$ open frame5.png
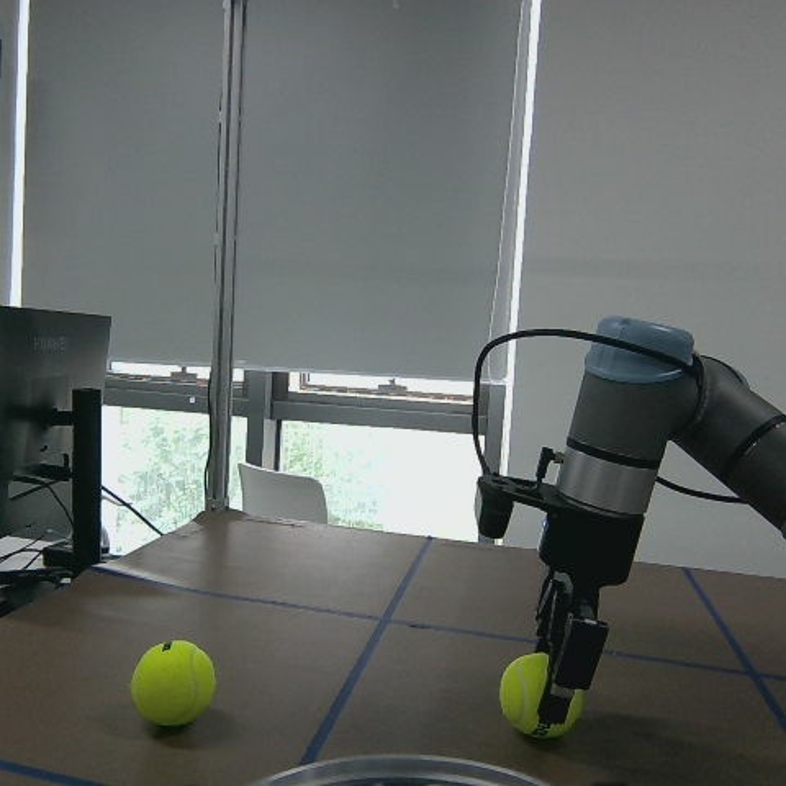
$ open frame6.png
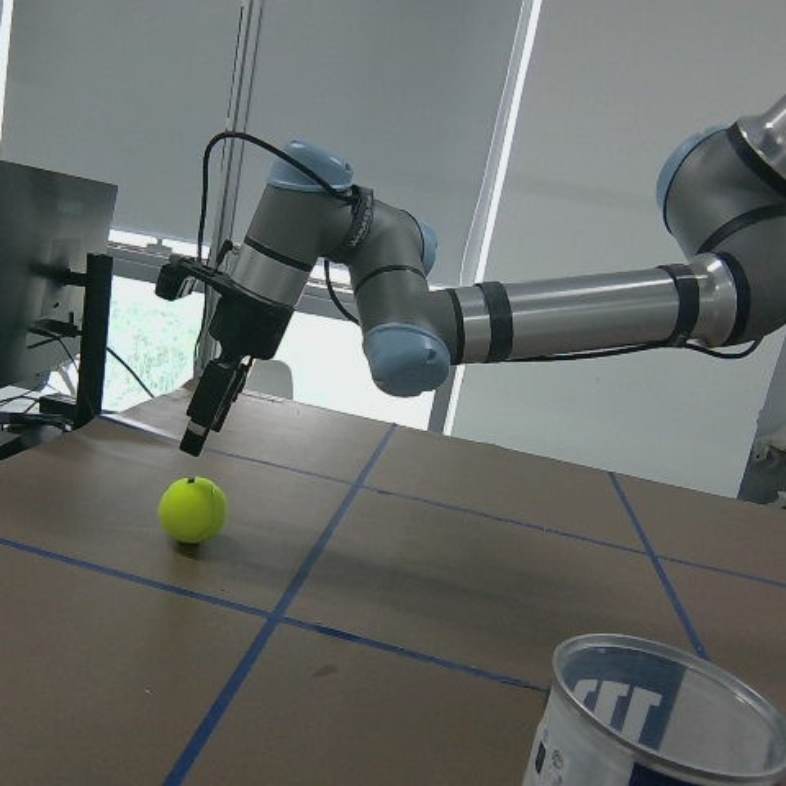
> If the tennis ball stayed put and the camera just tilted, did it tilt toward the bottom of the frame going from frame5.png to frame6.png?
yes
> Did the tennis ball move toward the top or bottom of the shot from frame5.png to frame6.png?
top
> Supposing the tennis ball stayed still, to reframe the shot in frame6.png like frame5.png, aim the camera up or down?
up
